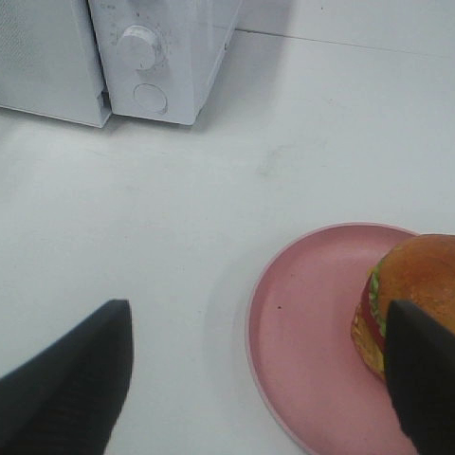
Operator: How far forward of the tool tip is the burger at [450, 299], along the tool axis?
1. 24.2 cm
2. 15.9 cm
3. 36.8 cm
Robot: 2
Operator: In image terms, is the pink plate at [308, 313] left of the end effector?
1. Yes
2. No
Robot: 2
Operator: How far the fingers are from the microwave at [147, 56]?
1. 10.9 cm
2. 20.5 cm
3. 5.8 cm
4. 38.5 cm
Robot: 4
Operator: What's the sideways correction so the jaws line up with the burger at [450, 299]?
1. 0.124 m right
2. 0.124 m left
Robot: 1
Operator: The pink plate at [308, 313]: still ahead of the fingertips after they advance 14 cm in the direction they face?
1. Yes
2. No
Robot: 1
